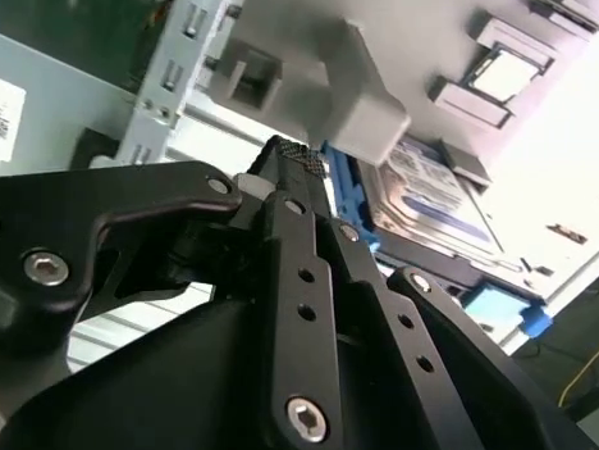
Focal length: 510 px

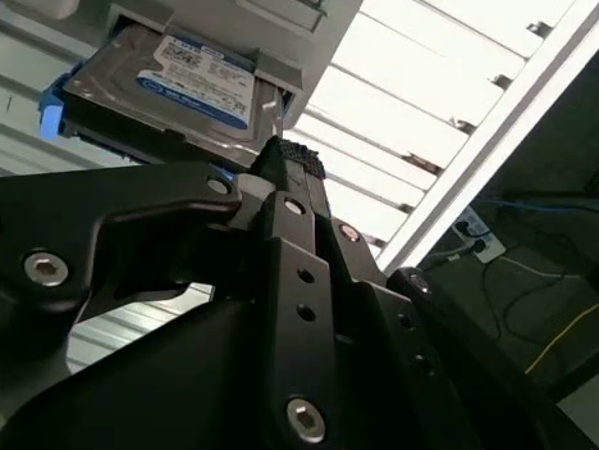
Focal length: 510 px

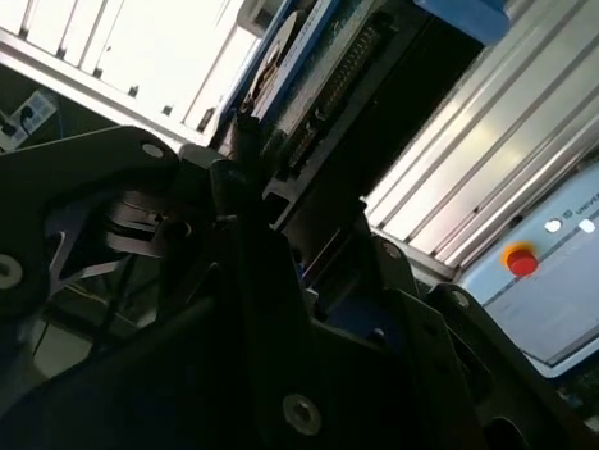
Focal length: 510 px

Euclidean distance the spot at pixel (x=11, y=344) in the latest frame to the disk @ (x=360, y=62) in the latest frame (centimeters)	8.8
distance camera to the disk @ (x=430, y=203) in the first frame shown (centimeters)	29.5
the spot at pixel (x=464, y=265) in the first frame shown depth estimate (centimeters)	26.0
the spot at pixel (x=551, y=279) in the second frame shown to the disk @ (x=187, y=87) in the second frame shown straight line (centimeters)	155.1
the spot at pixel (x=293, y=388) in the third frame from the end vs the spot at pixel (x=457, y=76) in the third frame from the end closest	spot at pixel (x=293, y=388) in the third frame from the end
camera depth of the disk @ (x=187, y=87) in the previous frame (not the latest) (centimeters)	25.5
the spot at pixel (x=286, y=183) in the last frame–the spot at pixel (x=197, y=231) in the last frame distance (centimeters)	2.7
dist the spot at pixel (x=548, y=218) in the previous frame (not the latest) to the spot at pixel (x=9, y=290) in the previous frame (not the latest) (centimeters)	152.2
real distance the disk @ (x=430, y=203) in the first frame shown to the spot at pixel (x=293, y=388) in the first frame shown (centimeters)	24.1
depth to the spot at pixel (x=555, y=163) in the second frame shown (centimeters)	132.5
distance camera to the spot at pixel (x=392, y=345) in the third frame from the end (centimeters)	8.9
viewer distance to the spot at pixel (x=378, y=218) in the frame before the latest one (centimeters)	43.2
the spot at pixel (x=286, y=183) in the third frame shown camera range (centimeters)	12.8
